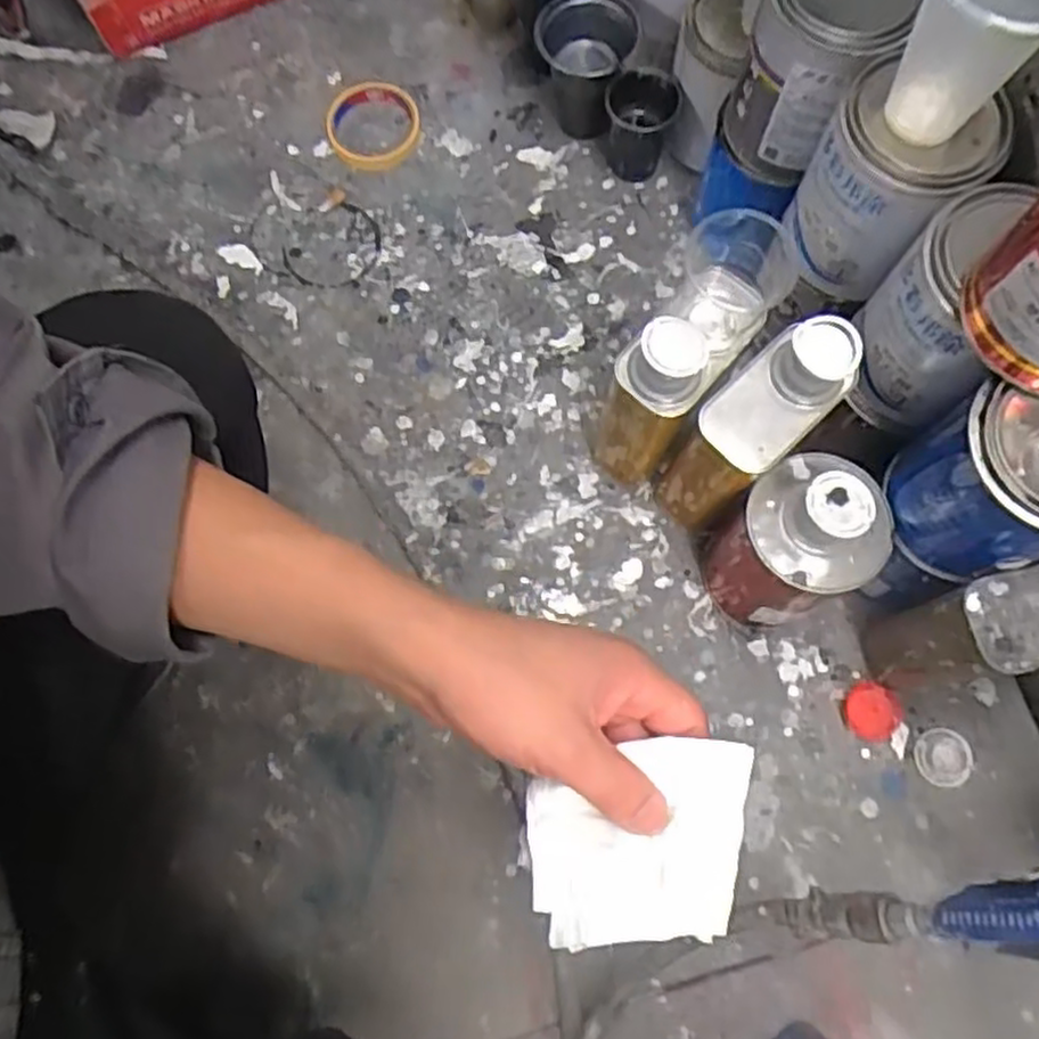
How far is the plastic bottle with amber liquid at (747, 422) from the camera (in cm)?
63.1
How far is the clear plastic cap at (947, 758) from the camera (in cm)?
66.2
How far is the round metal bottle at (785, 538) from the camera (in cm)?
62.5
